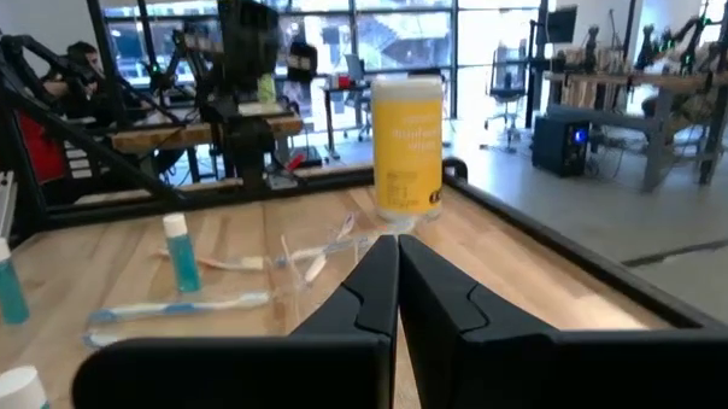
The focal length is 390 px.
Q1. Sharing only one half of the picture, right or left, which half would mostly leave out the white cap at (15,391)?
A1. Right

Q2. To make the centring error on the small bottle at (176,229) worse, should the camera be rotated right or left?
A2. Right

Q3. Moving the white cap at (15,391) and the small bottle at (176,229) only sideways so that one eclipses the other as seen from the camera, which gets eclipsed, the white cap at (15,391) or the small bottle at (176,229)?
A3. The small bottle

